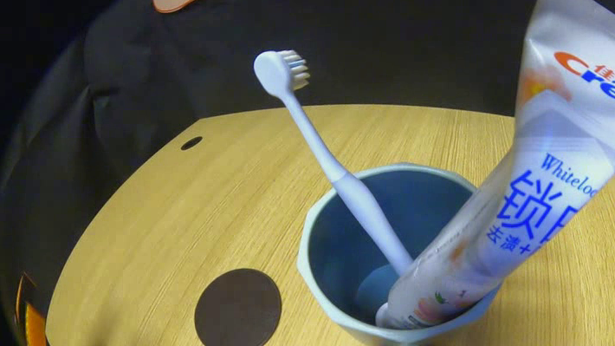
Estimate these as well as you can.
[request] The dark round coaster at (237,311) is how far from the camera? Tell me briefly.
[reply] The camera sees the dark round coaster at (237,311) at a depth of 18.4 centimetres.
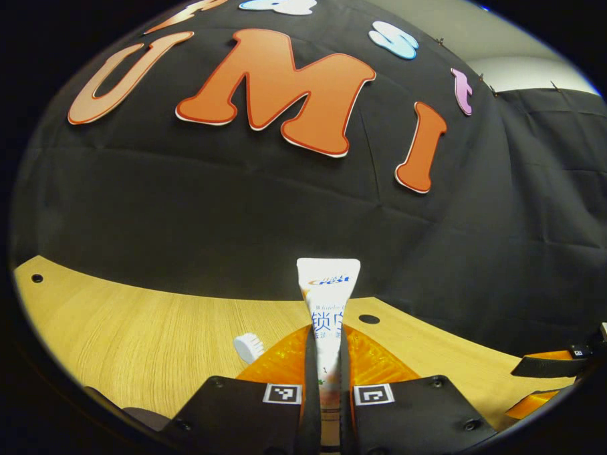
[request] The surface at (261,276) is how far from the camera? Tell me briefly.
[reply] The camera sees the surface at (261,276) at a depth of 47.2 centimetres.
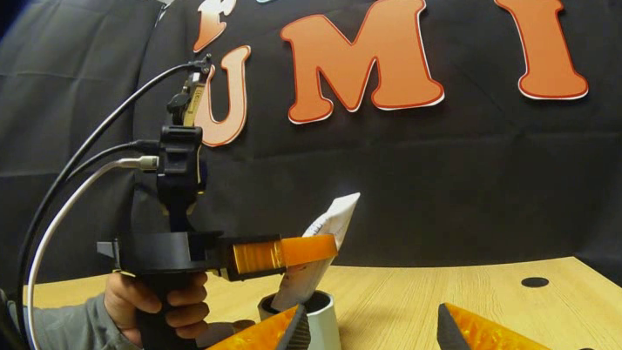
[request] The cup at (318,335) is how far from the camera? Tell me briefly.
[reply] The camera sees the cup at (318,335) at a depth of 21.3 centimetres.
